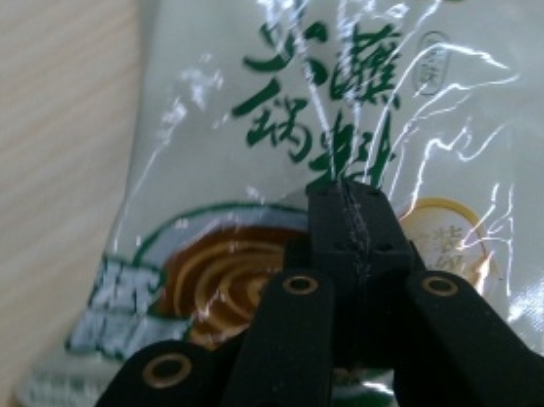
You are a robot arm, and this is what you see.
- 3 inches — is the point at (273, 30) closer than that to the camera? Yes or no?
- no
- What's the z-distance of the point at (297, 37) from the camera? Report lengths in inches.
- 4.9 inches
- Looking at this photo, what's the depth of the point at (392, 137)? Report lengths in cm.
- 11.7 centimetres
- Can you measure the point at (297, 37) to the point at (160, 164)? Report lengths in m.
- 0.057 metres
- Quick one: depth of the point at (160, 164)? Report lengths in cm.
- 10.1 centimetres
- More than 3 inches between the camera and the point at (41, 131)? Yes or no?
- yes
